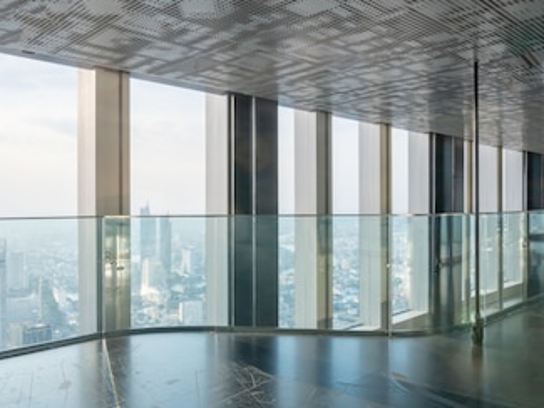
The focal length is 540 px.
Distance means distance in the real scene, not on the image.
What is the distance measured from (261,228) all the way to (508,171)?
10.9 meters

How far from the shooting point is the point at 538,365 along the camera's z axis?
16.4ft

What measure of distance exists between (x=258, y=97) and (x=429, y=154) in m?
5.41

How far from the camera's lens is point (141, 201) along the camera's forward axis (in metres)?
6.80

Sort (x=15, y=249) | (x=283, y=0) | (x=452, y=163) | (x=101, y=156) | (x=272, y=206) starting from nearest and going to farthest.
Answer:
(x=283, y=0) → (x=15, y=249) → (x=101, y=156) → (x=272, y=206) → (x=452, y=163)

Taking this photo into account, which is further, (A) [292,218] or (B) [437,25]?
(A) [292,218]

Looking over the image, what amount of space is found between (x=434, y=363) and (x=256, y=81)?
3.95 metres

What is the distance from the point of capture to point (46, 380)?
14.0 ft

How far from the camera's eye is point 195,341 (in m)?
5.66

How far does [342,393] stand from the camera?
13.3 ft

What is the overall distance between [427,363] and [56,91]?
200 inches

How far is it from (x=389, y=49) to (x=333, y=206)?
4.38 meters

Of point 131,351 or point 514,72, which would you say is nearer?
point 131,351

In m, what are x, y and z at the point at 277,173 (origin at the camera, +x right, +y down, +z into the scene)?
(0.06, -0.46, 8.35)

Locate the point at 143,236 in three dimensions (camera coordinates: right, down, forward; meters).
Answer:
(-1.50, 0.39, 6.13)

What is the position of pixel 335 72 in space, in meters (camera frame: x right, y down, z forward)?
(0.73, -1.52, 6.48)

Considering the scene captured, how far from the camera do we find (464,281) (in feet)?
22.3

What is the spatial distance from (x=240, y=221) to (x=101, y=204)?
172 centimetres

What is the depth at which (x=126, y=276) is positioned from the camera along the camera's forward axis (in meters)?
6.04

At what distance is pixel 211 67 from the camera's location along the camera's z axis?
6.18 metres

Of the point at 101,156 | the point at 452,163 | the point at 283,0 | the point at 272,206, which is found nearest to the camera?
the point at 283,0

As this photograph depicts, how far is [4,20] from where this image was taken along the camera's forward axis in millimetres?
4580

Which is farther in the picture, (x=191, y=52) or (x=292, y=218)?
(x=292, y=218)
